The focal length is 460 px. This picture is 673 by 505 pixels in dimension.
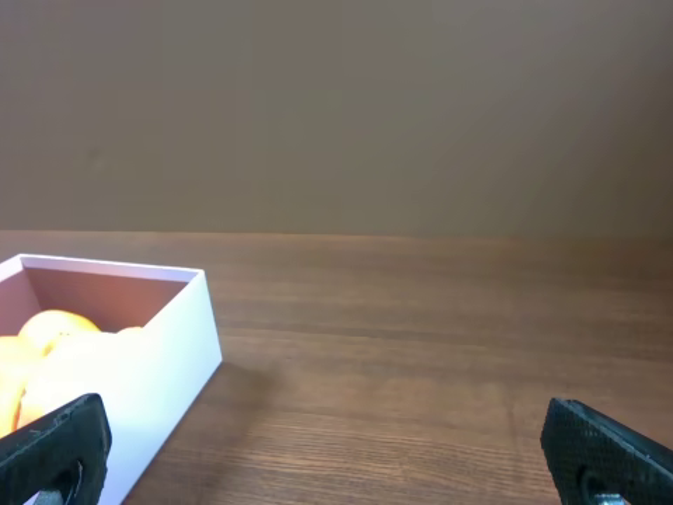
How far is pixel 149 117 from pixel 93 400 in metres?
0.600

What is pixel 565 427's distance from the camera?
0.088 m

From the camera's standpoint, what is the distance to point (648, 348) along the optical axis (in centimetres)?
39.7

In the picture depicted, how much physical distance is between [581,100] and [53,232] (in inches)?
30.03

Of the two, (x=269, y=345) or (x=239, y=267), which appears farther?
(x=239, y=267)

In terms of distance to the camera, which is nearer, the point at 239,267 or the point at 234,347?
the point at 234,347

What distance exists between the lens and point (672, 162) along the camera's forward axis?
544mm

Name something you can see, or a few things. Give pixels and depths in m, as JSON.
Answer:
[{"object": "container", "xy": [161, 368], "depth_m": 0.312}]

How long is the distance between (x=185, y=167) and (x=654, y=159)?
23.78 inches

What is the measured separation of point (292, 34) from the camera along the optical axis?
0.539m

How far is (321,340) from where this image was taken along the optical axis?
1.410 ft

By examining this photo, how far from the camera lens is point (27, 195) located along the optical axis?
27.35 inches

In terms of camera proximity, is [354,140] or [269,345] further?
[354,140]

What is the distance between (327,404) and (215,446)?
88 mm

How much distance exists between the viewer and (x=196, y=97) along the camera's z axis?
0.590 m

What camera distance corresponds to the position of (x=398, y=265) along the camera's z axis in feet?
1.819

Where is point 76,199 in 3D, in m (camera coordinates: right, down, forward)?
(-0.394, -0.080, 0.686)

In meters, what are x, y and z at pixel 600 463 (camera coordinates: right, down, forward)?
(0.045, 0.036, 0.077)
